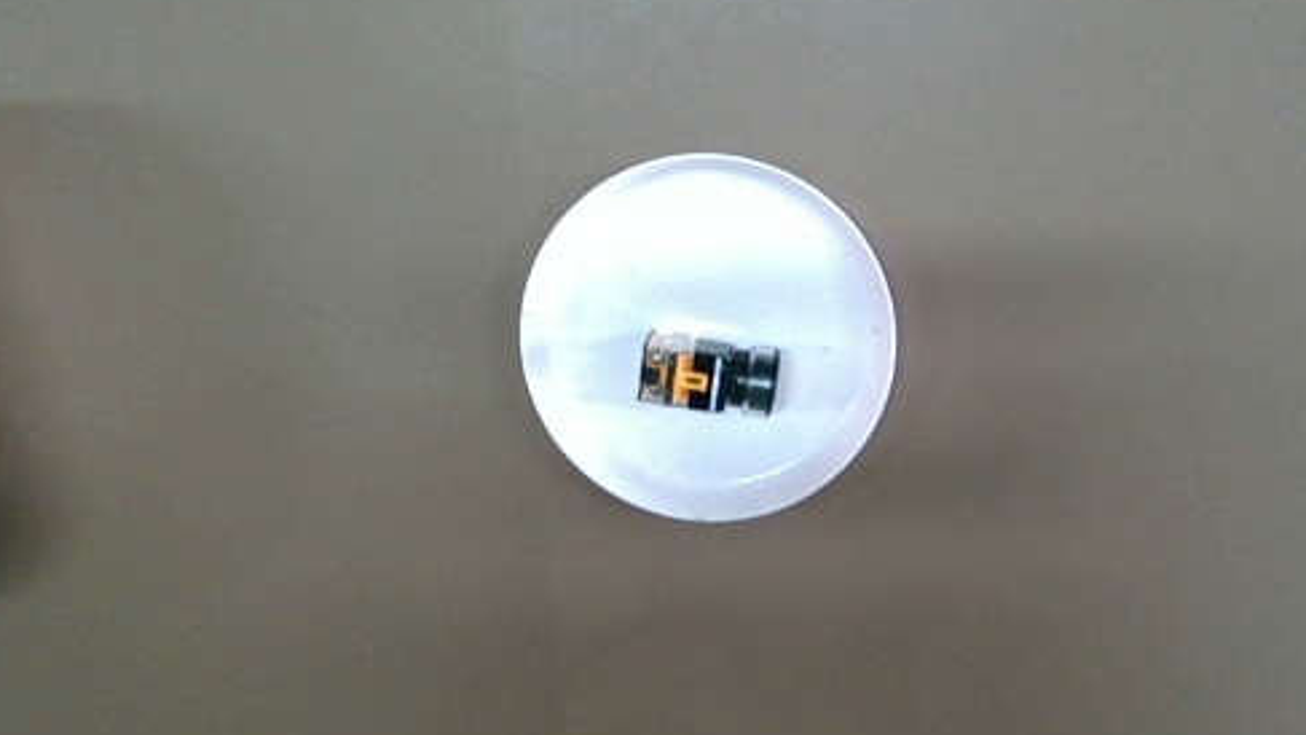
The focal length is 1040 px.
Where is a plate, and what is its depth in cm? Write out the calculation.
Position in the image: (711, 250)
Endpoints: (521, 336), (894, 336)
Span in pixels = 894 − 521 = 373 px
Physical span ≈ 18.5 cm
Depth = focal length × physical span ÷ span in pixels = 1040 × 18.5 ÷ 373 = 51.6 cm
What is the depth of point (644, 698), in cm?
59.6
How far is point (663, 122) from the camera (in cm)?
49.4
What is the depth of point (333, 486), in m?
0.556
